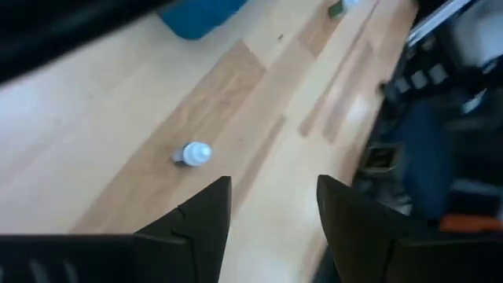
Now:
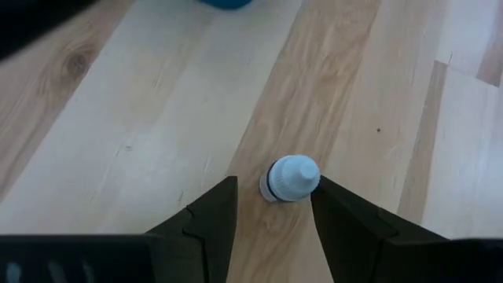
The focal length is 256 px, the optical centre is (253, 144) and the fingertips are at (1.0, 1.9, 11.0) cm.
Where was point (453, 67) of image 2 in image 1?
[288, 120]
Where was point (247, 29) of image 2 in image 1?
[190, 56]
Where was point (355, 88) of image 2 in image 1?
[237, 113]
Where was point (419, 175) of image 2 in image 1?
[253, 171]
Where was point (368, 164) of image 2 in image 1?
[230, 156]
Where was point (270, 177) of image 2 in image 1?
[185, 150]
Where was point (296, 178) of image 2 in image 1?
[199, 154]
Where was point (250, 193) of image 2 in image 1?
[161, 151]
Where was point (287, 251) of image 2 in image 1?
[173, 189]
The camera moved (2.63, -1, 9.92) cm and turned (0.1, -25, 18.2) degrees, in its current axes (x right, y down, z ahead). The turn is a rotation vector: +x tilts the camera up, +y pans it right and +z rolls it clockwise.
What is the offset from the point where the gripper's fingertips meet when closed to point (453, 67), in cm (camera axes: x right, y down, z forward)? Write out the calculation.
Match in image 1: (288, 120)
Lens distortion: small
Without the rotation = (288, 120) rotated by (-0.1, 25, -18.2) degrees = (404, 85)
Shift in x = 404 - 453 = -49 px
Pixels from centre = 404 - 253 = 151 px
Depth = (focal length * move right - pixels from centre * move ahead) / shift = (256 * 2.63 - 151 * 9.92) / (-49) = (673.28 - 1497.92) / (-49) = -824.64 / (-49) = 16.8 cm
Right of the camera: about 13.3 cm
Down from the camera: about -5.2 cm
Offset = (right, down, depth) - fingertips = (13.3, -5.2, 16.8) - (1.0, 1.9, 11.0) = (12.3, -7.1, 5.8) cm
Would the fingertips close on that exact spot? no
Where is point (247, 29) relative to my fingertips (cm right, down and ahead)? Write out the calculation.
Match in image 1: (190, 56)
Lens distortion: small
Without the rotation = (190, 56) rotated by (-0.1, 25, -18.2) degrees = (278, 65)
Shift in y = 65 - 29 = 36 px
Pixels from centre = 65 - 144 = -79 px
Depth = (focal length * move down - pixels from centre * move ahead) / shift = (256 * (-1) - (-79) * 9.92) / 36 = (-256 - (-783.68)) / 36 = 527.68 / 36 = 14.7 cm
Right of the camera = (x - centre x) * depth / focal length = (247 - 253) * 14.7 / 256 = -0.3 cm
Down from the camera = (y - centre y) * depth / focal length = (29 - 144) * 14.7 / 256 = -6.6 cm
Offset = (right, down, depth) - fingertips = (-0.3, -6.6, 14.7) - (1.0, 1.9, 11.0) = (-1.3, -8.5, 3.7) cm
Would the fingertips close on that exact spot? no
